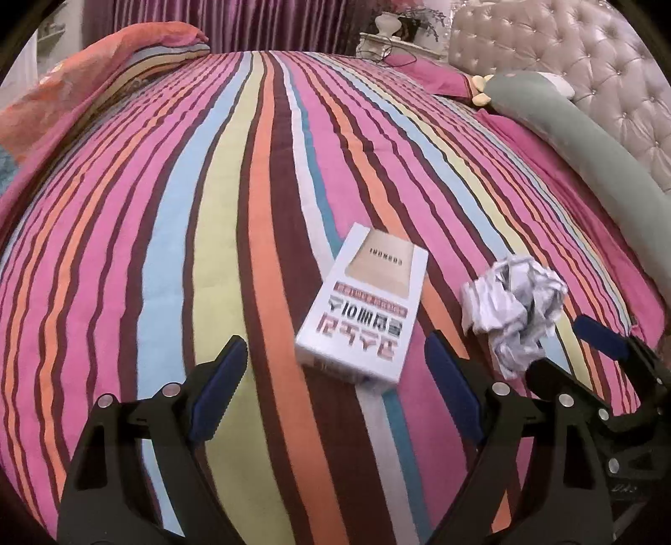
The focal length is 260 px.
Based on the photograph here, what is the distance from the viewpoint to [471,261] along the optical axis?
0.609 ft

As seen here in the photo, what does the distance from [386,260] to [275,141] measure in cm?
18.8

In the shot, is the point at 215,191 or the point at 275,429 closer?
the point at 275,429

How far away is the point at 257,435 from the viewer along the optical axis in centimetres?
9.8

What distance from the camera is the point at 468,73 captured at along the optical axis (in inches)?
33.17

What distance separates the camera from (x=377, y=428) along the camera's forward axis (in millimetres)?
109

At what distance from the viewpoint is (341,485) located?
90 millimetres

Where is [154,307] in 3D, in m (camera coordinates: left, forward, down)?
(0.105, 0.123, 0.020)

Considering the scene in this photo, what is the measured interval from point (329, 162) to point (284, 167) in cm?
4.4

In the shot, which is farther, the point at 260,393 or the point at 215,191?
the point at 215,191

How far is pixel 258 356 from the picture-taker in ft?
0.397

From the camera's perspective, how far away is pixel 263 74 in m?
0.437

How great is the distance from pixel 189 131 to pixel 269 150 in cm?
11.6

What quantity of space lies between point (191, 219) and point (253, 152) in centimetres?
9.8

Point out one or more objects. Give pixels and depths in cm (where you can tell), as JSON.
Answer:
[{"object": "tufted headboard", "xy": [566, 50]}, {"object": "crumpled paper ball", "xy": [514, 302], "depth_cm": 11.6}, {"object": "long green bolster", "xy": [587, 138]}, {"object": "striped bedspread", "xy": [168, 231], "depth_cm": 15.3}, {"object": "white carton", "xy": [365, 302], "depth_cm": 11.5}, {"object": "folded orange quilt", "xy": [126, 55]}]

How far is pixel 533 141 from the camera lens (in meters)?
0.403

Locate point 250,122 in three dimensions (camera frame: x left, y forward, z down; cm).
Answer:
(10.1, 26.0, -18.0)

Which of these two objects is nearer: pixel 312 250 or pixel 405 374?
pixel 405 374
